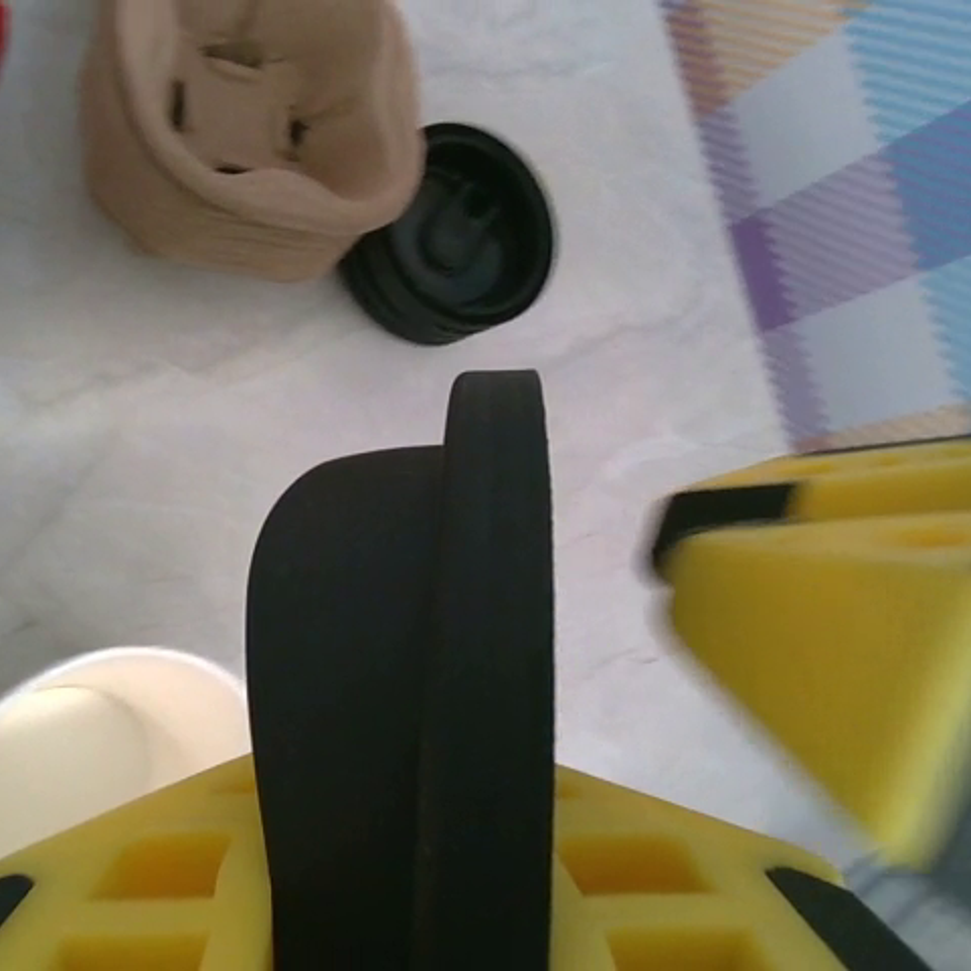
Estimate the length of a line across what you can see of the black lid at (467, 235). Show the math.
Actual size ≈ 9.4 cm
Opposite edges: (404, 337), (517, 157)
Apparent size = sqrt((517 - 404)^2 + (337 - 157)^2) = 213 px
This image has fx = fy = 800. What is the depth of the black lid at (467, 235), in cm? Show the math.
Distance = focal length * actual size / apparent size = 800 * 9.4 / 213 = 35.3 cm
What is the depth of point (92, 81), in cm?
25.7
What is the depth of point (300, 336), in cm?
36.0
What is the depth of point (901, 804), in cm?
8.3
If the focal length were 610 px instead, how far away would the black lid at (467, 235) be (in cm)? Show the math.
Distance = focal length * actual size / apparent size = 610 * 9.4 / 213 = 26.9 cm
